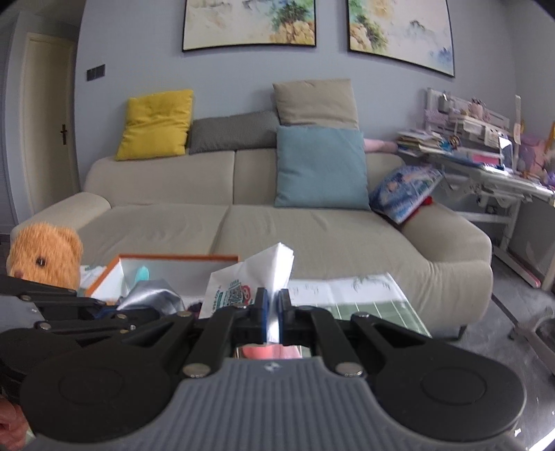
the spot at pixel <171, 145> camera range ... 1231 mm.
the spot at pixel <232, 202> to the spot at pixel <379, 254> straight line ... 765 mm.
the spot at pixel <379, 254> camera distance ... 771 mm.
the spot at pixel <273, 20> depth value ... 1087 mm.
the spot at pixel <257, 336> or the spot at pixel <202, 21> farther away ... The spot at pixel <202, 21>.
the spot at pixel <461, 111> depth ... 1131 mm.
